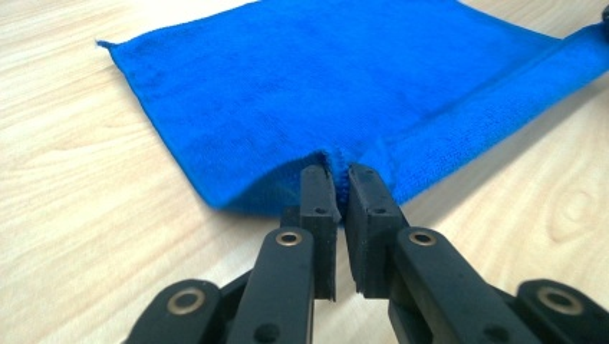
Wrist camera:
the spot at (359, 194) z distance from camera - 8.8 cm
deeper object, the spot at (398, 48) vs the spot at (207, 122) - The spot at (398, 48)
farther target (the spot at (107, 106), the spot at (270, 205)) - The spot at (107, 106)
